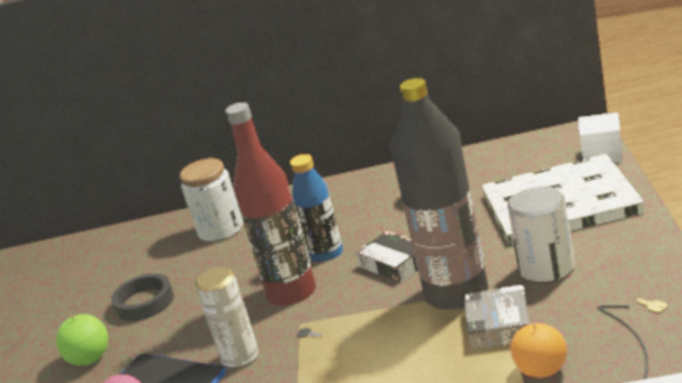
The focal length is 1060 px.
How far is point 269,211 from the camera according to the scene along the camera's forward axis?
145.6cm

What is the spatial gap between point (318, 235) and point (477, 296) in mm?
294

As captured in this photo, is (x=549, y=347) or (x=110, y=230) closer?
(x=549, y=347)

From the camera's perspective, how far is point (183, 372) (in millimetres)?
1421

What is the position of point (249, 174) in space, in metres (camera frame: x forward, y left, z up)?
(1.441, 0.124, 0.024)

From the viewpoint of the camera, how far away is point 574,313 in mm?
1369

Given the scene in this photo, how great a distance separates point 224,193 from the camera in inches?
67.45

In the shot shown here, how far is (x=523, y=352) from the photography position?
4.091 feet

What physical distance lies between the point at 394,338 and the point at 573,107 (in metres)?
0.660

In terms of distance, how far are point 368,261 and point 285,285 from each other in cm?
13.0

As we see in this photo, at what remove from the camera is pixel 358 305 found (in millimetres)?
1488

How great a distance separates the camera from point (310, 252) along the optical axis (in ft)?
5.299

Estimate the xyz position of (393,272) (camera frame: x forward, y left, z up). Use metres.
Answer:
(1.518, -0.074, -0.116)

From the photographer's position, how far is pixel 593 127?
5.499 ft

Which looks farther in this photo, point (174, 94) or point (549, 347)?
point (174, 94)

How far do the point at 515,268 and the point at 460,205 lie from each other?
0.567 ft
